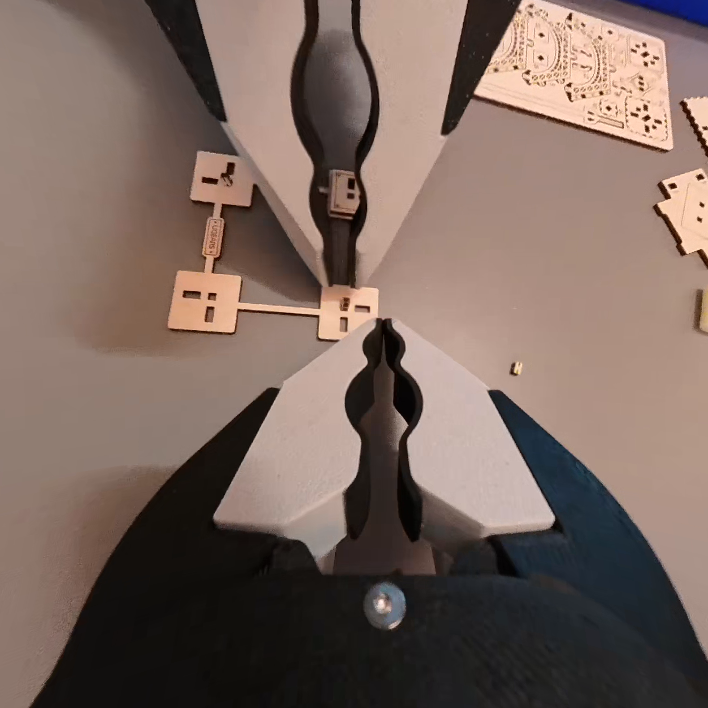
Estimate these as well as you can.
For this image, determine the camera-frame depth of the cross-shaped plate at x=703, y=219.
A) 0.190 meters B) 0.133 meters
A
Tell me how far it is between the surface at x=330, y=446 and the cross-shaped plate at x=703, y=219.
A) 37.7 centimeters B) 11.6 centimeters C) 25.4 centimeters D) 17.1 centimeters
C
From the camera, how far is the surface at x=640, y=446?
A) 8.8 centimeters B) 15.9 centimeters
B
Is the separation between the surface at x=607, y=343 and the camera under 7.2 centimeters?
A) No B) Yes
A
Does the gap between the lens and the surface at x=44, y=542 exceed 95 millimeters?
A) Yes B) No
A
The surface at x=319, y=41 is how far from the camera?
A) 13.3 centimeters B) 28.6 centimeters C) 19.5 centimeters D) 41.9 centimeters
C
